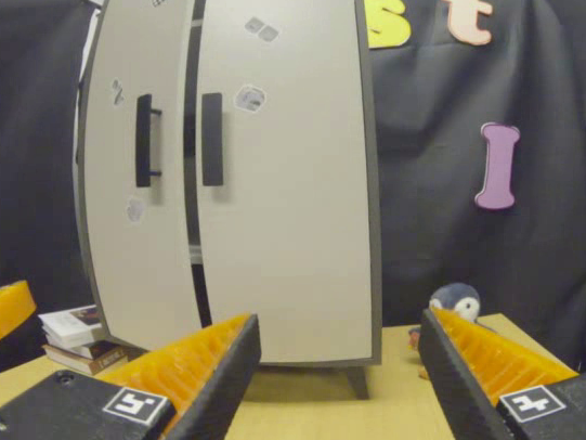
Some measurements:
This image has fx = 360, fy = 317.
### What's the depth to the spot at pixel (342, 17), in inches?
17.6 in

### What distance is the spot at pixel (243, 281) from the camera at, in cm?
52.5 cm

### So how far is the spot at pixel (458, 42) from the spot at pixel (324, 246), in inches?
37.6 in

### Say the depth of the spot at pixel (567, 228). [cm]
90.1 cm

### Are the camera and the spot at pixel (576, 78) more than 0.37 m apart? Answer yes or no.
yes

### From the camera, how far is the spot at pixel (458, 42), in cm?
91.2 cm

